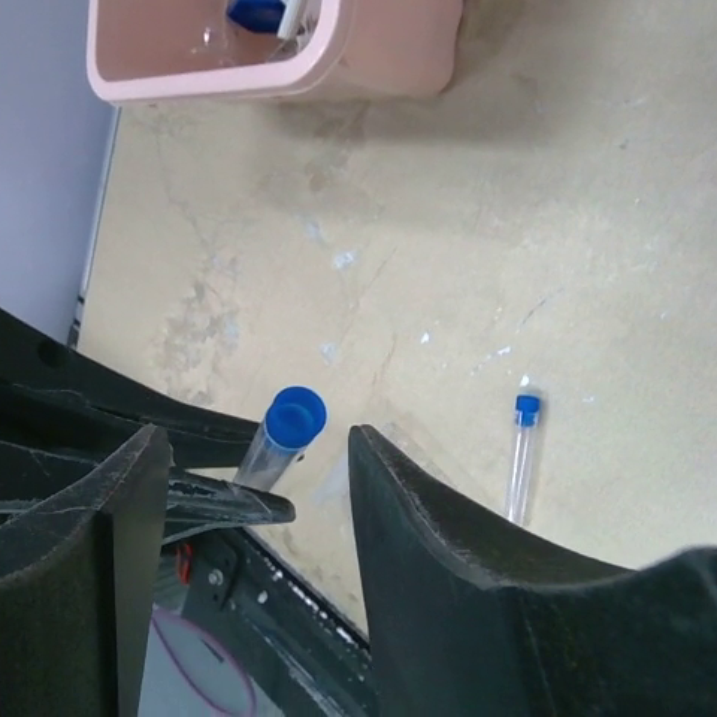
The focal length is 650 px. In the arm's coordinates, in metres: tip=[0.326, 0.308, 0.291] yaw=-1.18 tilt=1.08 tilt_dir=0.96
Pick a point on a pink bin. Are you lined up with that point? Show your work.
Pink bin: at (377, 53)
Spot straight below the gripper: (270, 433)
Gap right in the picture ≈ -0.089 m (as if seen from straight overhead; perspective puts the point's pixel right of the landing spot)
Gap up in the picture ≈ 0.164 m
Picture right, in the arm's axes = (cos(yaw), sin(yaw)) = (cos(-1.18), sin(-1.18)) = (0.381, -0.925)
Picture up, in the arm's axes = (-sin(yaw), cos(yaw)) = (0.925, 0.381)
Move = gap right × picture right + gap up × picture up = -0.089 × (0.381, -0.925) + 0.164 × (0.925, 0.381) = (0.118, 0.145) m
New position = tip + move = (0.326, 0.308) + (0.118, 0.145) = (0.444, 0.453) m
Length of the move = √(0.118² + 0.145²) = 0.187 m
Lined up (within 0.02 m)? 0.187 ≥ 0.02, so no
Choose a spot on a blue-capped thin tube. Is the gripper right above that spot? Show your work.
Blue-capped thin tube: at (528, 402)
Spot straight below the gripper: (270, 433)
Gap right in the picture ≈ -0.050 m (as if seen from straight overhead; perspective puts the point's pixel right of the landing spot)
Gap up in the picture ≈ -0.017 m (as if seen from straight overhead; perspective puts the point's pixel above the landing spot)
Picture right, in the arm's axes = (cos(yaw), sin(yaw)) = (cos(-1.18), sin(-1.18)) = (0.381, -0.925)
Picture up, in the arm's axes = (-sin(yaw), cos(yaw)) = (0.925, 0.381)
Move = gap right × picture right + gap up × picture up = -0.050 × (0.381, -0.925) + (-0.017) × (0.925, 0.381) = (-0.035, 0.040) m
New position = tip + move = (0.326, 0.308) + (-0.035, 0.040) = (0.291, 0.348) m
Length of the move = √((-0.035)² + 0.040²) = 0.053 m
Lined up (within 0.02 m)? 0.053 ≥ 0.02, so no
